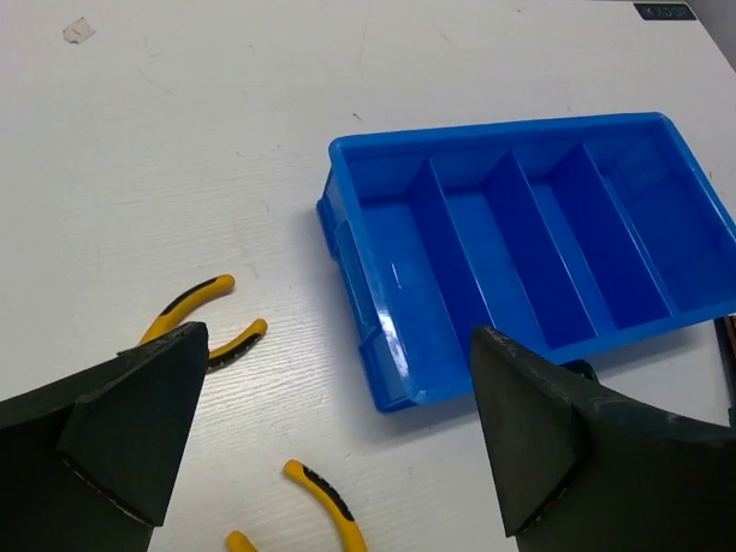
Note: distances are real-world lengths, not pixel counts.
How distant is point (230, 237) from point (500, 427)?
30.8 centimetres

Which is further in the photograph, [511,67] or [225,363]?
[511,67]

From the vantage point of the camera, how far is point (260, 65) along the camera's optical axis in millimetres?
457

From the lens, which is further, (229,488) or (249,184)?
(249,184)

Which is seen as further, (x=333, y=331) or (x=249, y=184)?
(x=249, y=184)

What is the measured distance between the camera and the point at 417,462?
35.2 cm

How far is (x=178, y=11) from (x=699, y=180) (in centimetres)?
51.9

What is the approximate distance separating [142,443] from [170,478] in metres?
0.021

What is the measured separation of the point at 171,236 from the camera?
36.7cm

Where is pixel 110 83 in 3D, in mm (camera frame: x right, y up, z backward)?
(-227, 169, -406)

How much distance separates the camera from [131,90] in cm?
40.8

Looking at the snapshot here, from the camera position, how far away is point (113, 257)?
1.145 feet

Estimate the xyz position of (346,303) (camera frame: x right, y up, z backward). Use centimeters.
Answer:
(-1.7, -2.3, -38.6)

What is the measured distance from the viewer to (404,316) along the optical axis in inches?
15.38

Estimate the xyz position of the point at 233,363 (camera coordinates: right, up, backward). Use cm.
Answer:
(-9.9, -6.5, -34.4)

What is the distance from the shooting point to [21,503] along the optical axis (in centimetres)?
6.6

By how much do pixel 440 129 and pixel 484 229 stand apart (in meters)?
0.115

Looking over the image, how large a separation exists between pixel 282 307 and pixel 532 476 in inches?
11.51

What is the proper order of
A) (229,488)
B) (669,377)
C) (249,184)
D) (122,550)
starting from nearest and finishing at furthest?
(122,550) < (229,488) < (249,184) < (669,377)

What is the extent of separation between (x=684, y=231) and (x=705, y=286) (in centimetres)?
5.5

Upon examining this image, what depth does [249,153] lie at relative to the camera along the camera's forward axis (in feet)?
1.362

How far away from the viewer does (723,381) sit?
46.0 centimetres

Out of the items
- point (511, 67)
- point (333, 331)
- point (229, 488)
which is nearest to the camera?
point (229, 488)
